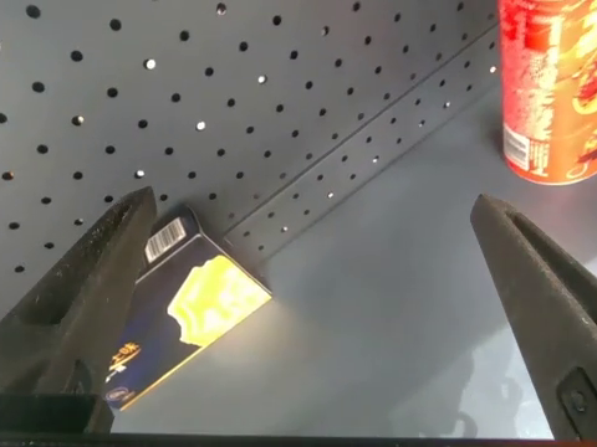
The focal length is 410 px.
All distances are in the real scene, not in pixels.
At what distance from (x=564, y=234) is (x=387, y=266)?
11.7 cm

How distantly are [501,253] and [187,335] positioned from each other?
26.7 cm

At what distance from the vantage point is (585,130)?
0.26m

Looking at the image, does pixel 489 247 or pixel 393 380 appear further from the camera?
pixel 393 380

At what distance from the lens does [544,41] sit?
0.22 metres

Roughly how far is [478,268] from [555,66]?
13.1 centimetres

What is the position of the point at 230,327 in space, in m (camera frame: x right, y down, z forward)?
(-0.057, 0.087, 0.338)

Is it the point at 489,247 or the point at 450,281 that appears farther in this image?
the point at 450,281

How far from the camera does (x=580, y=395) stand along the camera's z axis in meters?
0.08

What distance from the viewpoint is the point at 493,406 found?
0.23m

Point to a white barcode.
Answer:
(171,236)

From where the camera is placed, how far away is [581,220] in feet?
0.90

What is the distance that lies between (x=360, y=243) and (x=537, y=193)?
0.13 metres

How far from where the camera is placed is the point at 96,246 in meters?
0.10

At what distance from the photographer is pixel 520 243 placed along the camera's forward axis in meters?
0.11

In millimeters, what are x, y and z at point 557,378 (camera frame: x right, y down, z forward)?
(56, 34, 89)

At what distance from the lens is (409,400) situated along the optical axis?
254 millimetres

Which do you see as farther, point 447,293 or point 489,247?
point 447,293
